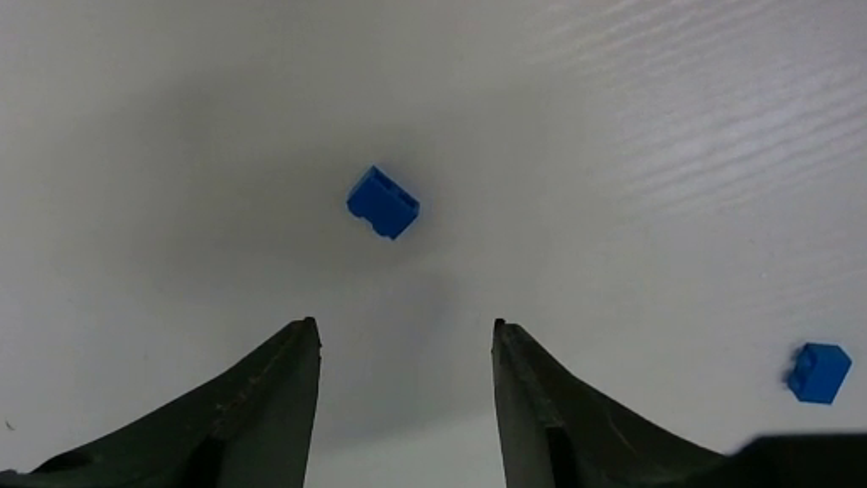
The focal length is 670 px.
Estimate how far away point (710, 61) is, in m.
0.152
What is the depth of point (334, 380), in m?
0.199
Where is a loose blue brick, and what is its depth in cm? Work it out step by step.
Location: (817, 371)
Opposite edges: (801, 402), (830, 344)
Apparent size = sqrt((830 - 801)^2 + (402 - 344)^2) = 65 px
True size: about 1.8 cm
Distance = focal length * true size / apparent size = 670 * 1.8 / 65 = 18.6 cm
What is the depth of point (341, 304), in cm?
18.6
